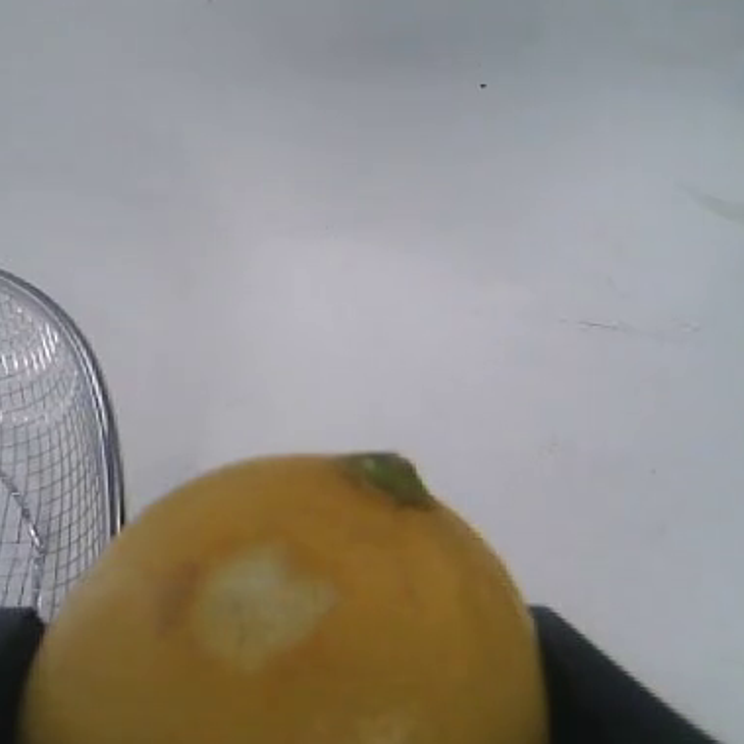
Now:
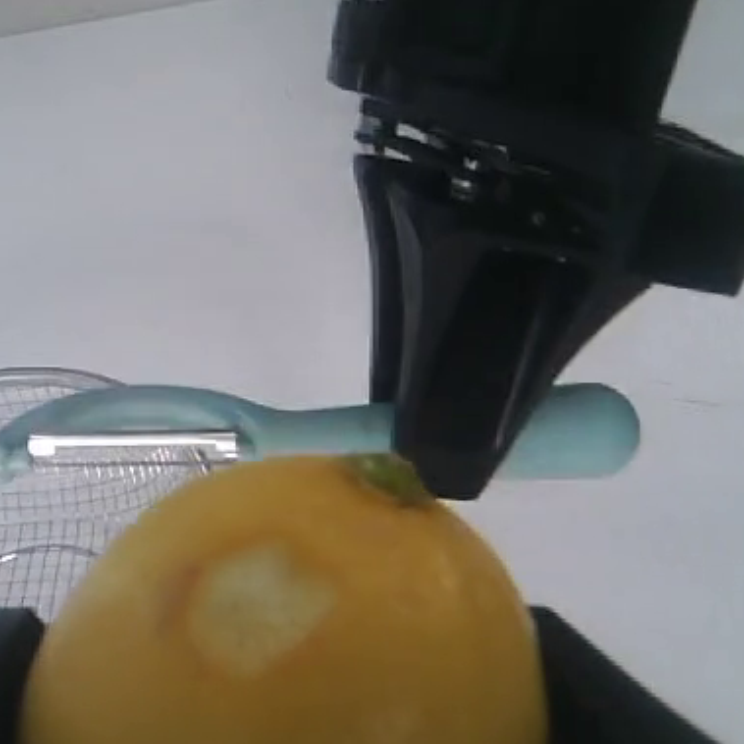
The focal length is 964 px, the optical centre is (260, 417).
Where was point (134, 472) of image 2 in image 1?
[19, 369]
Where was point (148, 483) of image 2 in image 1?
[33, 382]
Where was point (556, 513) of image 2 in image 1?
[451, 429]
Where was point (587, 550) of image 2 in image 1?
[479, 466]
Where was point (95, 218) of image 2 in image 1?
out of view
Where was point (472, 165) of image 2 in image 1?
moved
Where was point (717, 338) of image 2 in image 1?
[620, 263]
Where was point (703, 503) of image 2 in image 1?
[595, 422]
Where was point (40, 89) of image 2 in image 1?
out of view
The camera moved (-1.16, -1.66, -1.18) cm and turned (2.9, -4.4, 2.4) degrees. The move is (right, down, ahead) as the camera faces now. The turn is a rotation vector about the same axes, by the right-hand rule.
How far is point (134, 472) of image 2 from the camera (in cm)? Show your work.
Same point in image 1: (19, 369)
Lens distortion: small
Corrected for the turn = (19, 369) rotated by (-2.9, 4.4, -2.4) degrees = (96, 427)
Shift in y = 427 − 472 = -45 px
Pixels from centre = 427 − 417 = 10 px
Depth = (focal length × move down − pixels from centre × move ahead) ÷ shift = (964 × (-1.66) − 10 × (-1.18)) ÷ (-45) = (-1600.24 − (-11.8)) ÷ (-45) = -1588.44 ÷ (-45) = 35.3 cm
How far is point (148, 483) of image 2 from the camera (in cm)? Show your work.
Same point in image 1: (33, 382)
Lens distortion: small
Corrected for the turn = (33, 382) rotated by (-2.9, 4.4, -2.4) degrees = (110, 439)
Shift in y = 439 − 483 = -44 px
Pixels from centre = 439 − 417 = 22 px
Depth = (focal length × move down − pixels from centre × move ahead) ÷ shift = (964 × (-1.66) − 22 × (-1.18)) ÷ (-44) = (-1600.24 − (-25.96)) ÷ (-44) = -1574.28 ÷ (-44) = 35.8 cm
